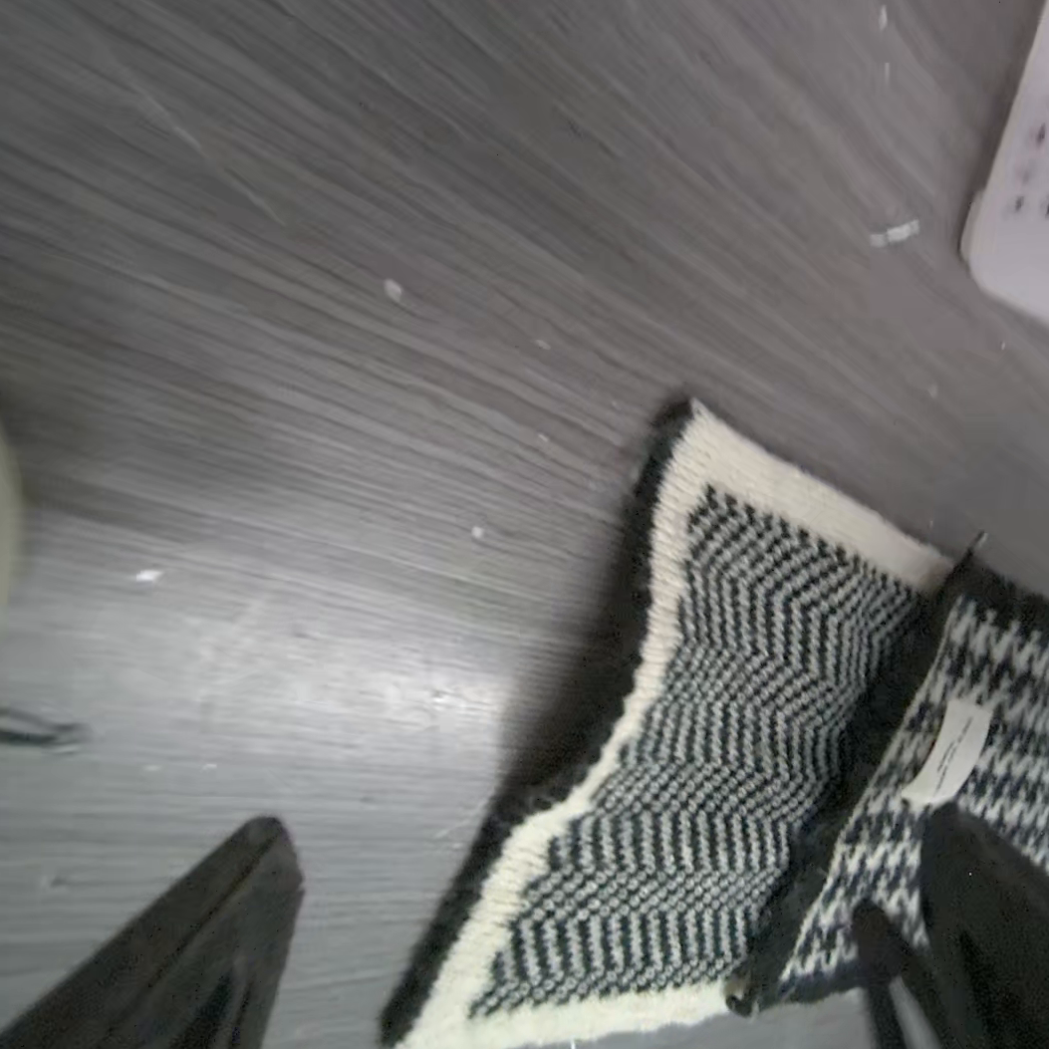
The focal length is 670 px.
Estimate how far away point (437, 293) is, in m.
0.15
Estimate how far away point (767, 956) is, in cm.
25.8
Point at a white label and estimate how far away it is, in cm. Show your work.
Position in the image: (964, 722)
Edges: (924, 805), (977, 705)
Size in the image = √((977 - 924)² + (805 - 705)²) = 113 px
True size ≈ 4.5 cm
Depth = focal length · true size / size in the image = 670 · 4.5 / 113 = 26.7 cm
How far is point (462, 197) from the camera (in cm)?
14.5
